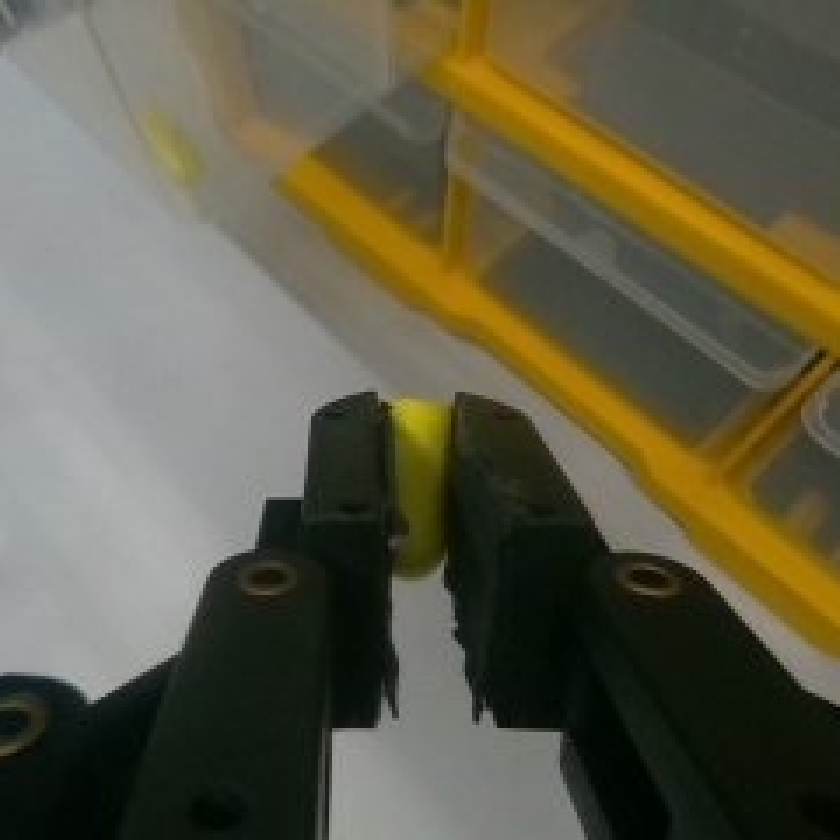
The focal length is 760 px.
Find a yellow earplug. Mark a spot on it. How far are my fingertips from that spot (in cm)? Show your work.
Where the fingertips would meet: pixel (398, 463), depth ~ 11.2 cm
Yellow earplug: pixel (428, 470), depth ~ 10.0 cm
Ahead = object depth - fingertip depth = 10.0 - 11.2 = -1.2 cm
Right of the fingertips ~ 0.3 cm
Down from the fingertips ~ 0.0 cm
Straight-line distance = sqrt(ahead**2 + right**2 + down**2) = sqrt((-1.2)**2 + 0.3**2 + 0.0**2) = 1.2 cm
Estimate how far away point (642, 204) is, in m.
0.190
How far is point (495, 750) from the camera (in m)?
0.241
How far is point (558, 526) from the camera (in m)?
0.074
